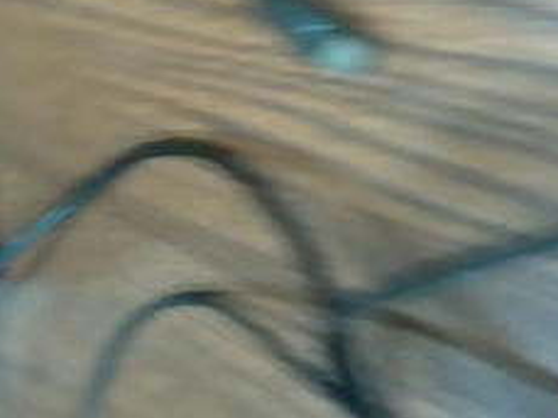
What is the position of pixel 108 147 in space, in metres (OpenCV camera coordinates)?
(-0.054, -0.019, 0.247)

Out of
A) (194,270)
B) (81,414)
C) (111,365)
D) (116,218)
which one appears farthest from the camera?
(81,414)

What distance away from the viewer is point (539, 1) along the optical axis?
0.144 m

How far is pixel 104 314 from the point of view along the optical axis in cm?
27.3

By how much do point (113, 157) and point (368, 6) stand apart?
0.359 feet

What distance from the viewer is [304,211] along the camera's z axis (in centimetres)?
19.6

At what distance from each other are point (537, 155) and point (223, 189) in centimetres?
8.8

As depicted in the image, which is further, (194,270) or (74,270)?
(74,270)

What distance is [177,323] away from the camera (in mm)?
246

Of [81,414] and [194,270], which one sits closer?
[194,270]

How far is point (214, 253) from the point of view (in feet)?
0.737

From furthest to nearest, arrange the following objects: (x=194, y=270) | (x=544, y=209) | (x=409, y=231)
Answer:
(x=194, y=270) > (x=409, y=231) > (x=544, y=209)

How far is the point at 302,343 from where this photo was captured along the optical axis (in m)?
0.210

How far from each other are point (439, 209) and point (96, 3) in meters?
0.124

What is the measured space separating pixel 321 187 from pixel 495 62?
54 mm

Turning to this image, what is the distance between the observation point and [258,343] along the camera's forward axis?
8.71 inches

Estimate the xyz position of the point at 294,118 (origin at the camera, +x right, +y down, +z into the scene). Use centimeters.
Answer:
(0.3, -2.2, 19.0)

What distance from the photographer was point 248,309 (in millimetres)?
221

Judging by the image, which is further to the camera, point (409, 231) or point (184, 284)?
point (184, 284)

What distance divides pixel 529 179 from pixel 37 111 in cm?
17.9

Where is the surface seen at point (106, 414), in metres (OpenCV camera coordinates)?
(-0.064, 0.074, 0.291)

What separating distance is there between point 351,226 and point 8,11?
15.6 centimetres

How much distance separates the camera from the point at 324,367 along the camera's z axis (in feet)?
0.677
